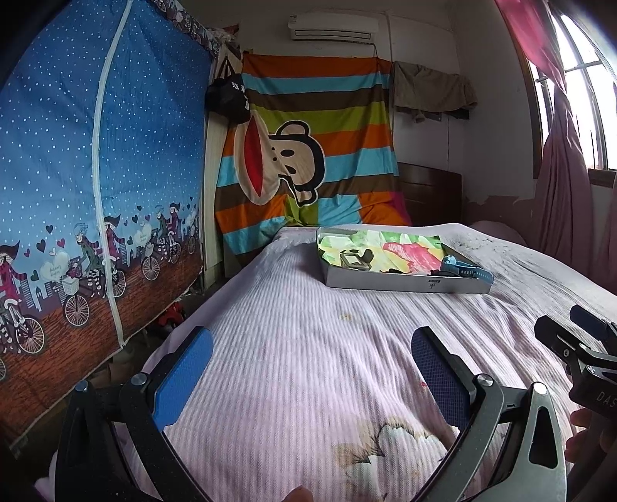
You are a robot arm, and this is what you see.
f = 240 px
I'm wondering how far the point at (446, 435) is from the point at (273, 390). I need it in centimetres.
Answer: roughly 14.2 centimetres
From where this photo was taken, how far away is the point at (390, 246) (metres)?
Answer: roughly 0.563 metres
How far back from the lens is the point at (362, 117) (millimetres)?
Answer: roughly 1570 millimetres
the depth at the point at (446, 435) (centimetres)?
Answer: roughly 12.3 centimetres
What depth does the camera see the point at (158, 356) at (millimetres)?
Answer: roughly 218 millimetres
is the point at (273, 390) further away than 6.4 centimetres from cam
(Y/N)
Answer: Y
